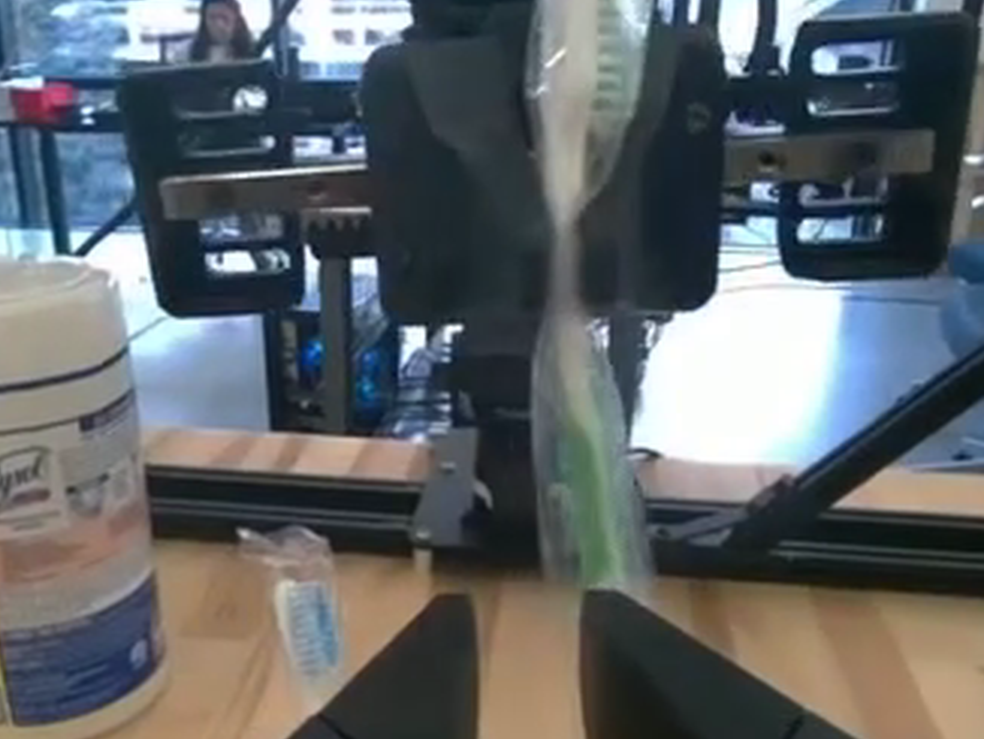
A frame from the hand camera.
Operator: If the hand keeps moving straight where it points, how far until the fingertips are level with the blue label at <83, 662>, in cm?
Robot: 29.4 centimetres
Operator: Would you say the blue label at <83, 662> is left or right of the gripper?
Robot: Left
